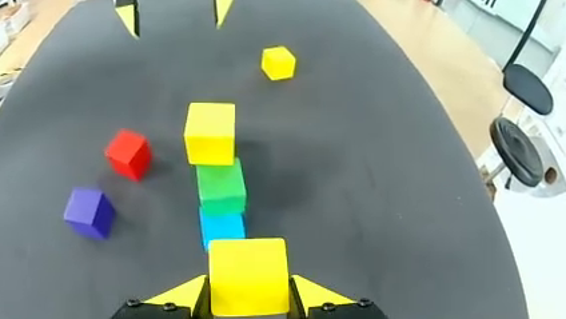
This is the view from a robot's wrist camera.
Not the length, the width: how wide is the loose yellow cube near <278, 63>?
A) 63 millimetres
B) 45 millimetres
B
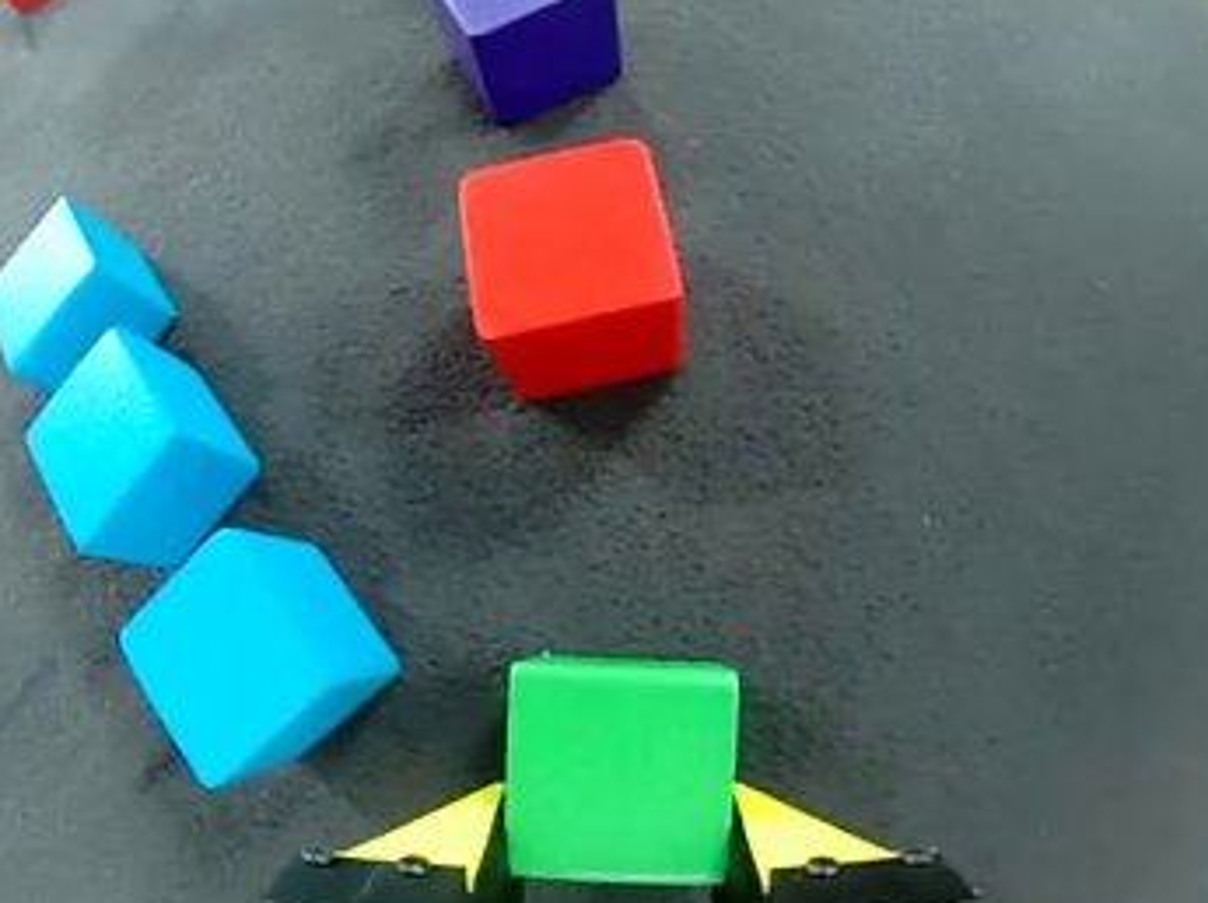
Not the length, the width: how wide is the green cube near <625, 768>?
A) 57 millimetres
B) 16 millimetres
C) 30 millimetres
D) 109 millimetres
C
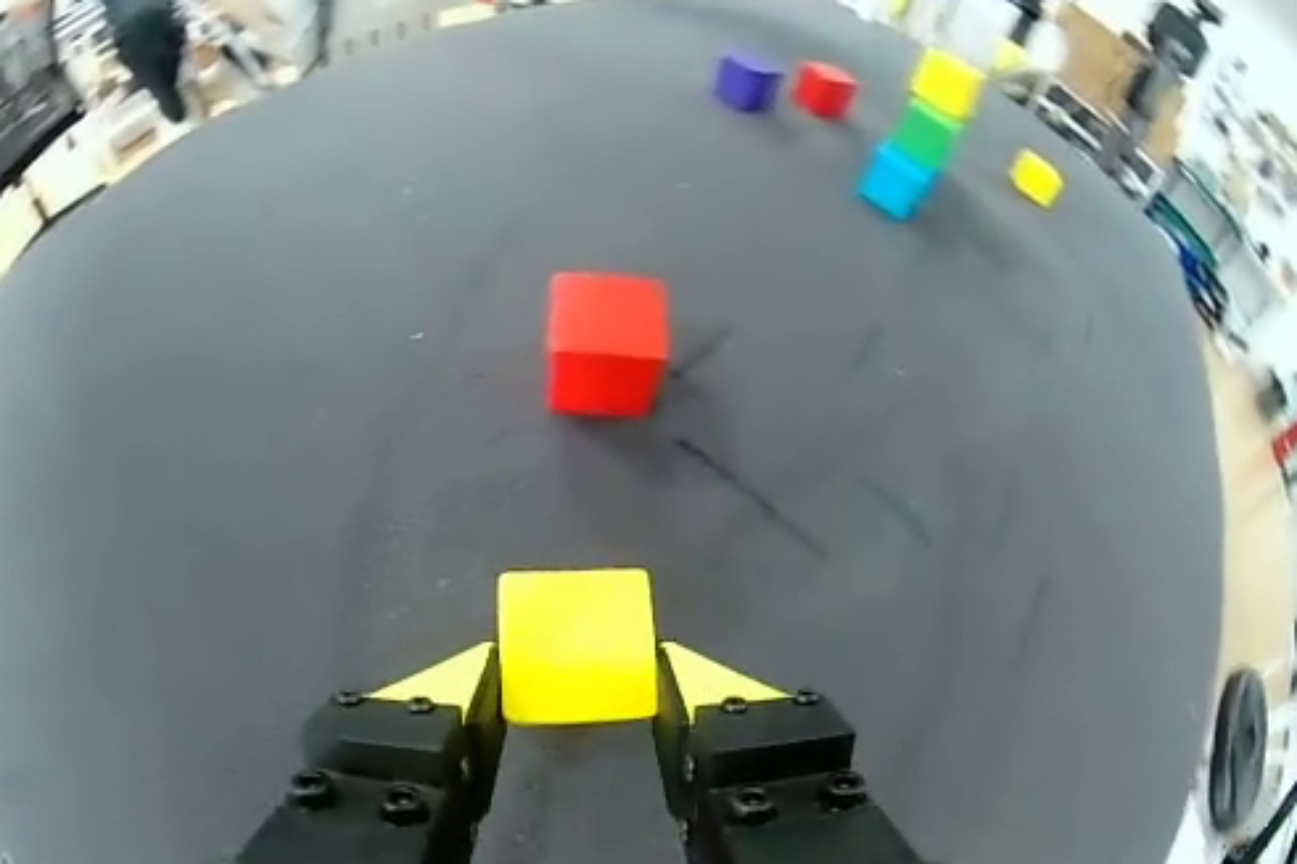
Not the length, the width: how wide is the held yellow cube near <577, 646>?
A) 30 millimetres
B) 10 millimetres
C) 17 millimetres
A
